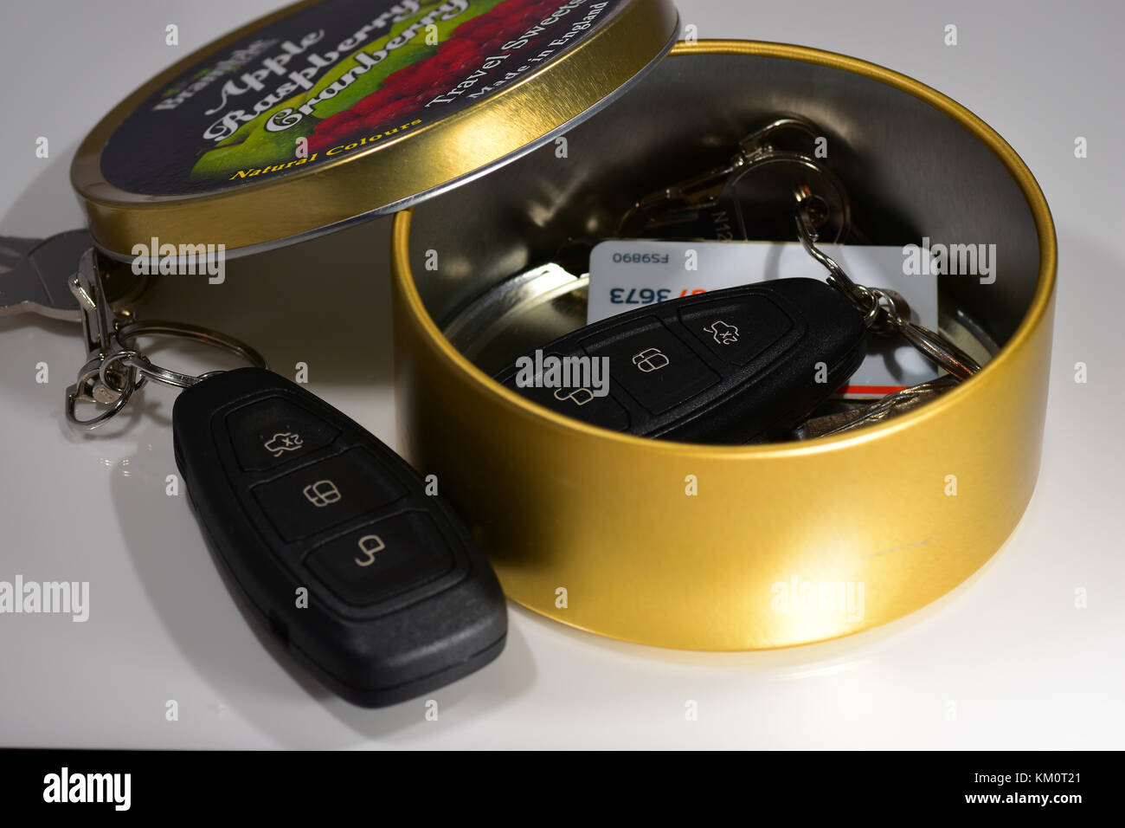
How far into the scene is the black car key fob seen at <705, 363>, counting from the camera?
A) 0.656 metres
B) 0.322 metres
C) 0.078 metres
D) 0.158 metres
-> B
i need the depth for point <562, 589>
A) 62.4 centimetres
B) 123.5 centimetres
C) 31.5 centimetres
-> C
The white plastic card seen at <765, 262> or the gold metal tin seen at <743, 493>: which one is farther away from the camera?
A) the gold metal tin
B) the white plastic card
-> B
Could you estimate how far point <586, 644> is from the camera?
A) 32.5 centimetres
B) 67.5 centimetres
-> A
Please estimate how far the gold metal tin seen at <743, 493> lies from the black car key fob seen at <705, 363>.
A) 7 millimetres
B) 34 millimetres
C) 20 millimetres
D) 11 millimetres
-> B
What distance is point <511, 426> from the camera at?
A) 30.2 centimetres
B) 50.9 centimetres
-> A
